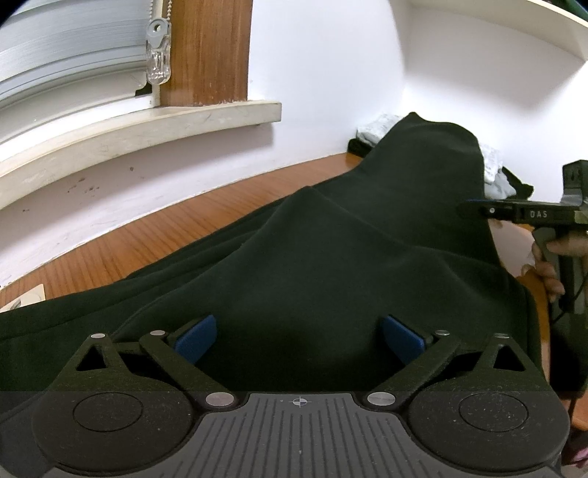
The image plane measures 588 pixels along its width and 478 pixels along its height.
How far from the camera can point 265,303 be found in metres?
0.16

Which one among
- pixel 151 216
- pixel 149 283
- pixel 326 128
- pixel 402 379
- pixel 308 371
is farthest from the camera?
pixel 326 128

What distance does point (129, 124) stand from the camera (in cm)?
18.9

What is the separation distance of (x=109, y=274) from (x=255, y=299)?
0.14m

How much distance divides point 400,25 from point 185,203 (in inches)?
28.13

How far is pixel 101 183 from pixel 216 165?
0.498ft

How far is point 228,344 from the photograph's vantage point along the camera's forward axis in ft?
0.44

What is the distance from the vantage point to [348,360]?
5.38 inches

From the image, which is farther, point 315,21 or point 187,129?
point 315,21

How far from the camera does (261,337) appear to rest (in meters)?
0.14

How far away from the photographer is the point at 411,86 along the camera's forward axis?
0.67 meters

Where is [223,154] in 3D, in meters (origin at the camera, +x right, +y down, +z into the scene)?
(-0.102, -0.123, 0.332)

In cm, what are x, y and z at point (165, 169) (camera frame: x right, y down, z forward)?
(-15.7, -9.0, 27.5)

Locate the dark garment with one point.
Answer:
[330,265]

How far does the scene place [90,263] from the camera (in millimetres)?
201

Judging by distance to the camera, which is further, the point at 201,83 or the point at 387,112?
the point at 387,112

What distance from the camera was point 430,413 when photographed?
49mm

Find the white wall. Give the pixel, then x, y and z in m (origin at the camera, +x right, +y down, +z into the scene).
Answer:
[330,74], at (0.053, -0.327, 0.436)

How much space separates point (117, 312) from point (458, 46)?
90.3 centimetres
